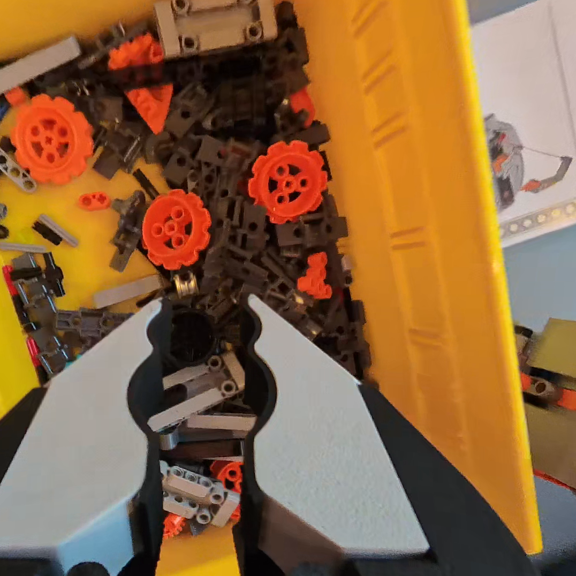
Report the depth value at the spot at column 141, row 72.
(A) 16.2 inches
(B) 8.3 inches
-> (B)
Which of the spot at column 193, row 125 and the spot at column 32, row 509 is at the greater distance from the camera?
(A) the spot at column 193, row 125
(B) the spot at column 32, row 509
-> (A)
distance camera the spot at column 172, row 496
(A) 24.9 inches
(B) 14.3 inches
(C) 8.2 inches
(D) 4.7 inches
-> (C)
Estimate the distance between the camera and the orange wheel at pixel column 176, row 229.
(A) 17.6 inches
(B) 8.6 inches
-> (B)
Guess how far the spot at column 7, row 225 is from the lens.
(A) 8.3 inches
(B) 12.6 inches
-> (A)
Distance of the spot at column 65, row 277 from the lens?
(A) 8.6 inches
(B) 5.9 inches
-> (A)
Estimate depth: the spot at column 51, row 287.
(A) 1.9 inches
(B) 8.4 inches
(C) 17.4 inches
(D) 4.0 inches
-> (B)
